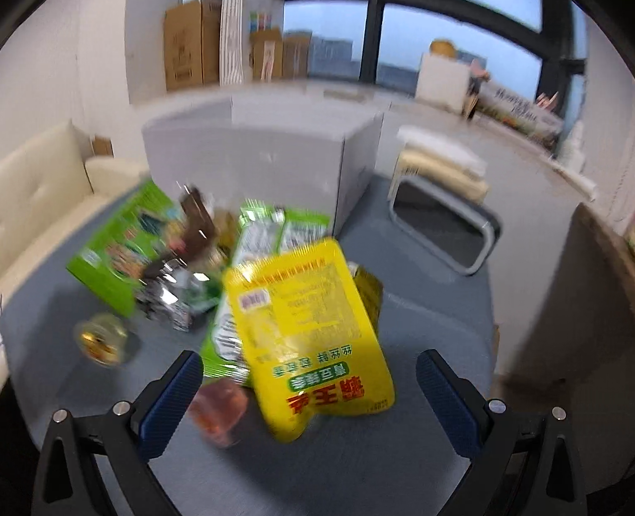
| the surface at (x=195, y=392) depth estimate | 9.0 cm. |
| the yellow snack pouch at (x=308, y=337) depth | 15.2 cm. |
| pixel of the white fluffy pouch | Can't see any white fluffy pouch. |
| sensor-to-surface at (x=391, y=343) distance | 19.1 cm. |
